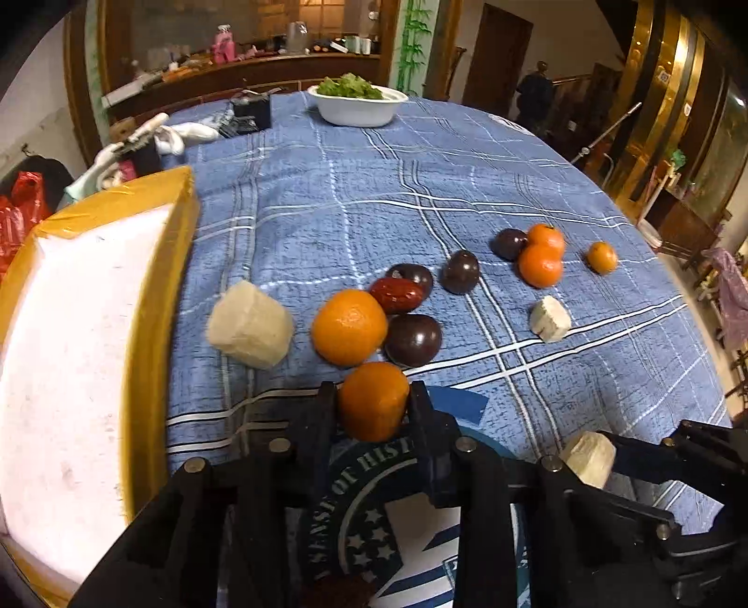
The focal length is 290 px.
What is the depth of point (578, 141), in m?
2.029
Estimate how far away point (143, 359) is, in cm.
10.0
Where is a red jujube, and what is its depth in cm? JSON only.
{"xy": [396, 295], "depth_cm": 14.0}
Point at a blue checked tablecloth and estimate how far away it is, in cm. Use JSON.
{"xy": [356, 197], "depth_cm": 23.0}
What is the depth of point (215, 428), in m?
0.112
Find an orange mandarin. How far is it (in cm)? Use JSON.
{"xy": [373, 401], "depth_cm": 10.7}
